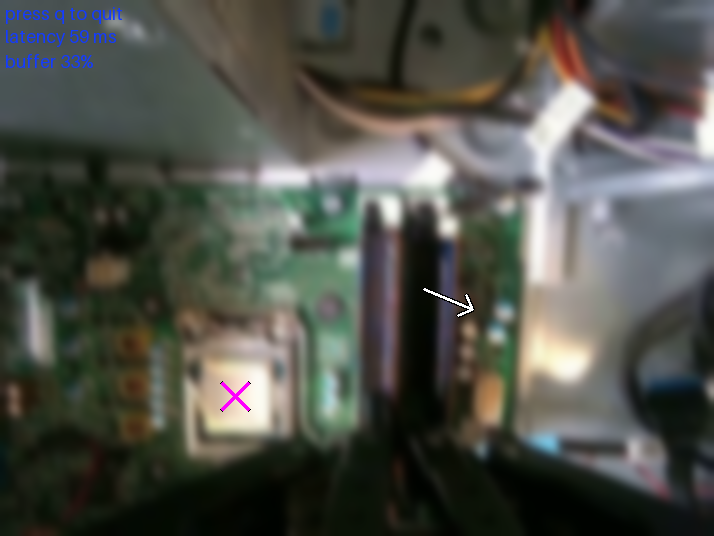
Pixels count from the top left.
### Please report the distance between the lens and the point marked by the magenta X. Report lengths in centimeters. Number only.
18.6

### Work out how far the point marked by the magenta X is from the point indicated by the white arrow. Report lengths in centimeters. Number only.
10.6

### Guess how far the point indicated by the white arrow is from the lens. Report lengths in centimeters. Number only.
18.1

